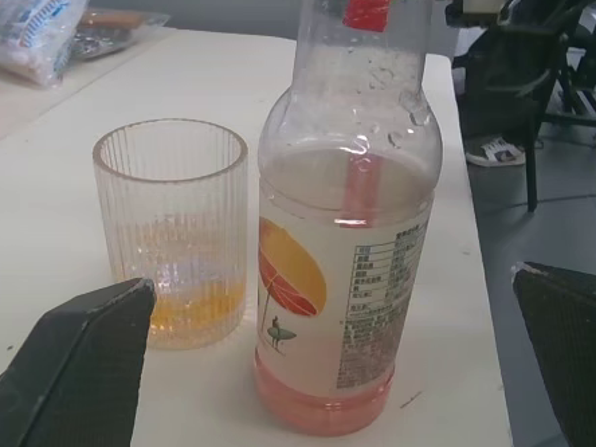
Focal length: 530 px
Between the spot at pixel 463,226 and the spot at pixel 471,432, the more distant from the lens is the spot at pixel 463,226.
Of the spot at pixel 164,130 and the spot at pixel 411,184, the more distant from the viewpoint is the spot at pixel 164,130.
Given the spot at pixel 371,338 and the spot at pixel 298,146, the farther one from the lens is the spot at pixel 371,338.
The spot at pixel 85,361 is at a depth of 0.068 m.
Between the spot at pixel 164,130 and the spot at pixel 371,338, the distance is 0.145 m.
